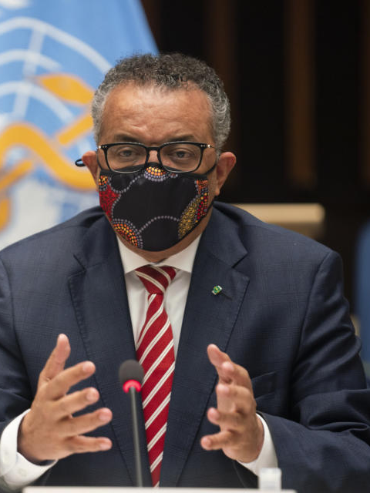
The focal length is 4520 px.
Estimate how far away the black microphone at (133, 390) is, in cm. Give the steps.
Edges: (133, 360), (136, 485)
Actual size parallel to the image plane ≈ 15.1 cm
Size in pixels = √((136 − 133)² + (485 − 360)²) = 125 px
Distance from the camera = focal length × actual size ÷ size in pixels = 4520 × 15.1 ÷ 125 = 546.0 cm
